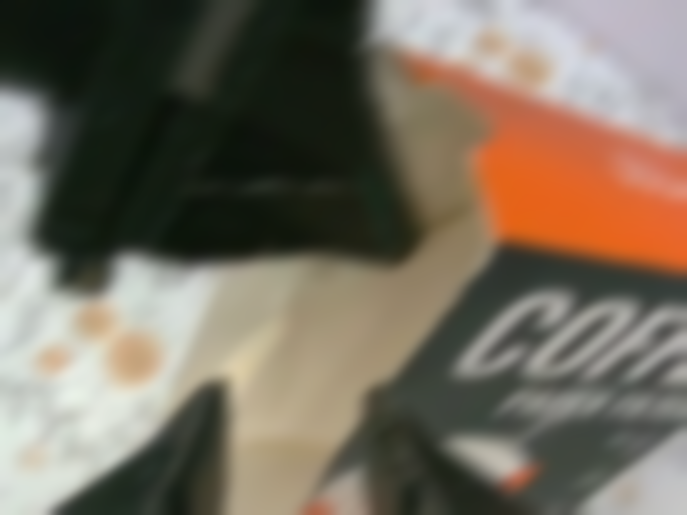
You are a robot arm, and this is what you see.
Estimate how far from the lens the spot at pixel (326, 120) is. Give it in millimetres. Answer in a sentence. In camera coordinates, the spot at pixel (326, 120) has a depth of 167 mm.
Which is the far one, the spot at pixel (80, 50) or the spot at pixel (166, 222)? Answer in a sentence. Out of the spot at pixel (80, 50) and the spot at pixel (166, 222), the one further from the camera is the spot at pixel (166, 222).
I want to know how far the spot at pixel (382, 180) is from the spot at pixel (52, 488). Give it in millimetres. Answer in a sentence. Between the spot at pixel (382, 180) and the spot at pixel (52, 488), the distance is 389 mm.
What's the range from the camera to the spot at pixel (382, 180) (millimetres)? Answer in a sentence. The spot at pixel (382, 180) appears at a camera distance of 184 mm.
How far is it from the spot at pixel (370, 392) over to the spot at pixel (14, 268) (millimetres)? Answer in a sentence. The direct distance between the spot at pixel (370, 392) and the spot at pixel (14, 268) works out to 473 mm.
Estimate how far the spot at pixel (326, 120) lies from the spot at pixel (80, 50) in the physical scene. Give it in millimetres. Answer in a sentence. The straight-line distance between the spot at pixel (80, 50) and the spot at pixel (326, 120) is 58 mm.
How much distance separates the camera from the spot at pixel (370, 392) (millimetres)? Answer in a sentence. The image puts the spot at pixel (370, 392) at a depth of 141 mm.
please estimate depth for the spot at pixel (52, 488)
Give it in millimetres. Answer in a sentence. Along the camera's viewing axis, the spot at pixel (52, 488) is 479 mm out.
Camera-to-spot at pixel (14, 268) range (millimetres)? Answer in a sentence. The distance from the camera to the spot at pixel (14, 268) comes out to 548 mm.
